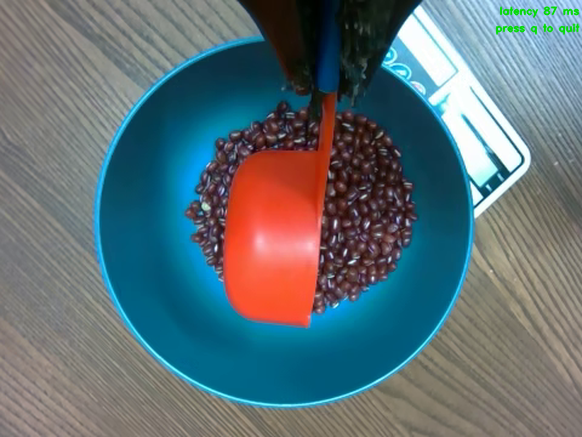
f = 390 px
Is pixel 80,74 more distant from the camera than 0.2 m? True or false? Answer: true
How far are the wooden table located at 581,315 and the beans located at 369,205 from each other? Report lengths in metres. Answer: approx 0.204 m
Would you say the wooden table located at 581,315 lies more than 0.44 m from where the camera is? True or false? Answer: false
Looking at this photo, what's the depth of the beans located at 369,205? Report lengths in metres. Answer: I'd say 0.212 m.
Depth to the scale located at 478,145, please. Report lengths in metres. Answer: 0.247 m.
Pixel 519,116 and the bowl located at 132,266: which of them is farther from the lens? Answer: I'd go with pixel 519,116.
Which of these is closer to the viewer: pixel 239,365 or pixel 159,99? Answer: That would be pixel 159,99.
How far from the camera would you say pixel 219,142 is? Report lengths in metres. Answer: Around 0.226 m.
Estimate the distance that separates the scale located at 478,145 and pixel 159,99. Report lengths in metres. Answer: Just about 0.193 m.
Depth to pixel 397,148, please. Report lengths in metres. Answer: Depth: 0.210 m.
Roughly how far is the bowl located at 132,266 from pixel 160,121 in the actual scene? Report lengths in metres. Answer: Just about 0.070 m.
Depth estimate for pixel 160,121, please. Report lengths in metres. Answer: Roughly 0.189 m.
